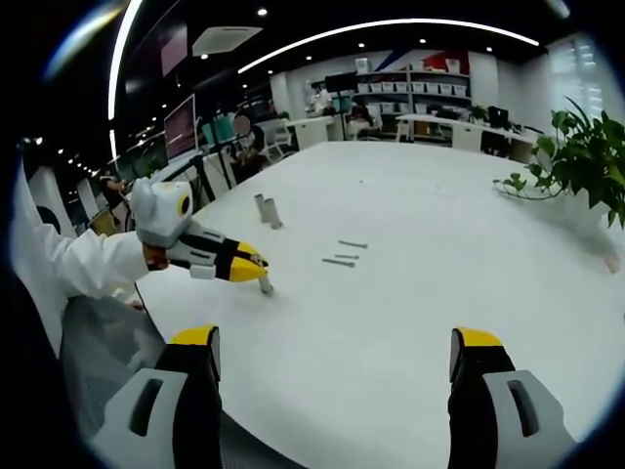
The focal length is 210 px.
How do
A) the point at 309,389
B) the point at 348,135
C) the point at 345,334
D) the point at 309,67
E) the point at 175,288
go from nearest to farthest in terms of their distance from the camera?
the point at 309,389 < the point at 345,334 < the point at 175,288 < the point at 348,135 < the point at 309,67

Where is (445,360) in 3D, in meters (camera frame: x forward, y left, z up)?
(0.166, -0.129, -0.131)

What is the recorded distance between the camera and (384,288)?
0.265 meters

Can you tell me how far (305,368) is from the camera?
0.627 feet

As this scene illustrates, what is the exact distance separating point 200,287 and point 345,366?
28.1 centimetres

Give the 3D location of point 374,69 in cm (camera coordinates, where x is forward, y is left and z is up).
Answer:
(379.4, -121.7, 423.7)

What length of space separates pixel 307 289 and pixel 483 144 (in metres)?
3.633

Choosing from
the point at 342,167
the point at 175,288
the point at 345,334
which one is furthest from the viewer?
the point at 342,167

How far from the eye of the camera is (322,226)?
1.353ft

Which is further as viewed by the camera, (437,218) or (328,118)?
(328,118)

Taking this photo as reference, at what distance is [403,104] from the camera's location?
3881 millimetres

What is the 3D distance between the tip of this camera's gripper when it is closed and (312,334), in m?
0.115

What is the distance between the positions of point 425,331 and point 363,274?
0.123 m

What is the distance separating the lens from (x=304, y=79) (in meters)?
4.614

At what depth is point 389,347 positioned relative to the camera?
0.197 metres

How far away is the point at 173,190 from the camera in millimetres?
181

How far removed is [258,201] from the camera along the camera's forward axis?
17.13 inches

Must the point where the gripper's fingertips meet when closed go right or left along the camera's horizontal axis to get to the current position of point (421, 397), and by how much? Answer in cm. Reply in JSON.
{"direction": "right", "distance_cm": 8.9}

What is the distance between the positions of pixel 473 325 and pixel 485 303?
0.043 metres

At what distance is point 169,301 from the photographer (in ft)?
0.960

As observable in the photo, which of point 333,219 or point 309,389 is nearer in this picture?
point 309,389

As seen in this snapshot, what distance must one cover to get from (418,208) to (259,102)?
625.3 centimetres

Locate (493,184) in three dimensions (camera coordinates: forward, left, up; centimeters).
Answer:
(47.3, -52.6, 17.1)

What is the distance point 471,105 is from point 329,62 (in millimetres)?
3726

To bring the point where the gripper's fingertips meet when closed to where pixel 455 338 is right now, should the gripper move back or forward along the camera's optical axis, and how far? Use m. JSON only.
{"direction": "back", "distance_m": 0.035}

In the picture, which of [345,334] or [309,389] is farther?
[345,334]

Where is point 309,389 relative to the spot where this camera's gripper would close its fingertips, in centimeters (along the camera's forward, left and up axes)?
(4.6, 2.1, -9.3)
